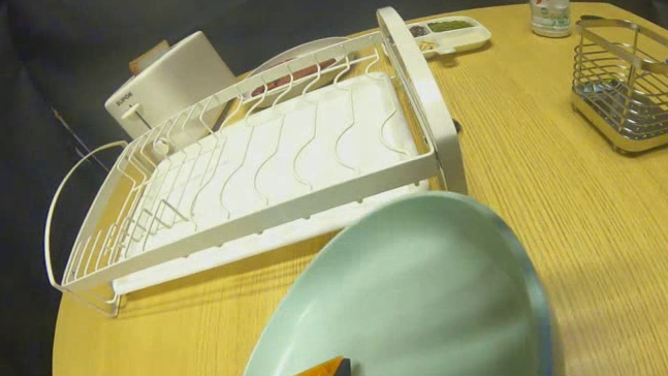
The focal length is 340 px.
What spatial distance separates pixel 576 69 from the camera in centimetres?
23.8

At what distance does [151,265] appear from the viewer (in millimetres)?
276

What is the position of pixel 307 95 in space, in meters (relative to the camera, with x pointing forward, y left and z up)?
(0.432, 0.040, 0.139)

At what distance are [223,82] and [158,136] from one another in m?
0.164

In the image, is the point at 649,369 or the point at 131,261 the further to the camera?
the point at 131,261

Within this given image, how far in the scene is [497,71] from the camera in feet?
1.154

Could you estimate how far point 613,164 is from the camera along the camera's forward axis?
7.77 inches

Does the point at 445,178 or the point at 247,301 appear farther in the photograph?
the point at 247,301

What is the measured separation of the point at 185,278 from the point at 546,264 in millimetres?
306

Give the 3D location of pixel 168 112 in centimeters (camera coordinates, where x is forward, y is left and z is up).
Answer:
(43.0, 24.0, 12.7)

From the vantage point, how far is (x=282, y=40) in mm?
711

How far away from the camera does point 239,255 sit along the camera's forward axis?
26.9cm

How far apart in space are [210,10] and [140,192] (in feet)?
1.632

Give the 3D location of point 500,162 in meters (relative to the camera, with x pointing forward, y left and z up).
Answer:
(0.244, -0.129, 0.026)

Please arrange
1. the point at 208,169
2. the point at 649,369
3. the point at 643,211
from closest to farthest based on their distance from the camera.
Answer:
the point at 649,369
the point at 643,211
the point at 208,169

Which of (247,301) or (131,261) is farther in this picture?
(131,261)

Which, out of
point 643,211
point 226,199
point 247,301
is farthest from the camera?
point 226,199

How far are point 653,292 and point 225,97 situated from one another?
1.580ft

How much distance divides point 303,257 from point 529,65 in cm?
36.1

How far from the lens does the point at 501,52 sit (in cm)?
38.8

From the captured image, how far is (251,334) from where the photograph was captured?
0.724 ft

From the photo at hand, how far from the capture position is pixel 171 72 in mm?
410

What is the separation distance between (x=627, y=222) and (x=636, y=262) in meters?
0.036
